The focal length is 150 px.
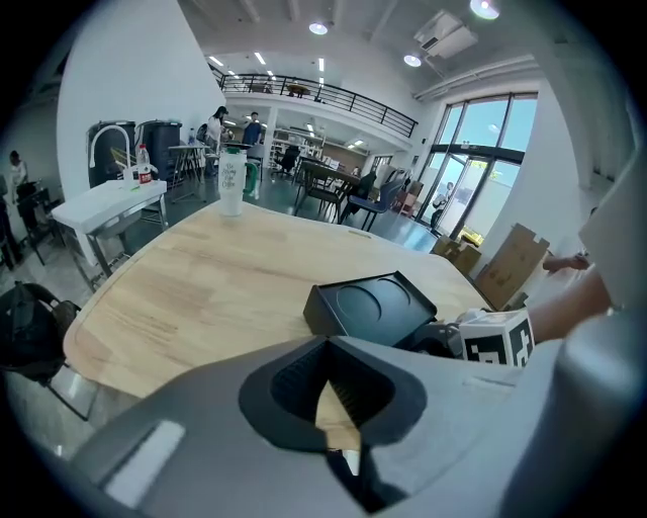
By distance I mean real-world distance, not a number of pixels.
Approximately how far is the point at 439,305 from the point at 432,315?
220 millimetres

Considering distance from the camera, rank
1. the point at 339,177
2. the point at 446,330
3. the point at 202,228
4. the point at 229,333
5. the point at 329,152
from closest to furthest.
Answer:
the point at 446,330 < the point at 229,333 < the point at 202,228 < the point at 339,177 < the point at 329,152

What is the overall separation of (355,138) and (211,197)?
5200 mm

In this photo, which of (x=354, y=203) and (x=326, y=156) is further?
(x=326, y=156)

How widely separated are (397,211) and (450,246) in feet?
8.583

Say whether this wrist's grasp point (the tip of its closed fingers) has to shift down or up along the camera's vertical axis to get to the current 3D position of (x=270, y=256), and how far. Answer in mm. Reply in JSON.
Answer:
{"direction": "up", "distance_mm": 65}

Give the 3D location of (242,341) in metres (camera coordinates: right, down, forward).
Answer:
(-0.125, 0.122, 0.201)

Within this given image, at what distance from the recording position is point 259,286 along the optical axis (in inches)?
11.69

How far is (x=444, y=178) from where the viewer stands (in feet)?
10.953

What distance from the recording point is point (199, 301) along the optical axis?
225mm

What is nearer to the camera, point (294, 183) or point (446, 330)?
point (446, 330)

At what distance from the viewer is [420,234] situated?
3.204 m

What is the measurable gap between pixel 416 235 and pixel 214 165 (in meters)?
4.827

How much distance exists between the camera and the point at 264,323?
238 mm

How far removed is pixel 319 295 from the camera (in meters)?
0.228

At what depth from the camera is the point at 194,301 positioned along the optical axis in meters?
0.220

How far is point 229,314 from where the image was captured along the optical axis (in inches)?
9.01

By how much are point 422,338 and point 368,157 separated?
19.855ft

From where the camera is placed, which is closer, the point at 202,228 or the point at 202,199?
the point at 202,228

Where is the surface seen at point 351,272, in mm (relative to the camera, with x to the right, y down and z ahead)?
(76, 34, 432)

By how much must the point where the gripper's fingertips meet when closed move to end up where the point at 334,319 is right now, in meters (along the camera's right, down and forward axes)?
(0.005, 0.027, 0.092)

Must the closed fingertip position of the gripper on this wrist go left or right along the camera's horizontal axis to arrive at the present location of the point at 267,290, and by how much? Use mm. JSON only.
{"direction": "left", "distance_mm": 123}

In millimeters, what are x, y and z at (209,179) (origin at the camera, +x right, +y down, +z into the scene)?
(-2281, -1620, 2415)

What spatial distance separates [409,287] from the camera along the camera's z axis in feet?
1.055

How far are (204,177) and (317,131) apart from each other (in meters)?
4.167

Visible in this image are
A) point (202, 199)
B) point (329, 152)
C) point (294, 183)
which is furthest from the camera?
point (329, 152)

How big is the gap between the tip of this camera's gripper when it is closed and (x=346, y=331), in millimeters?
99
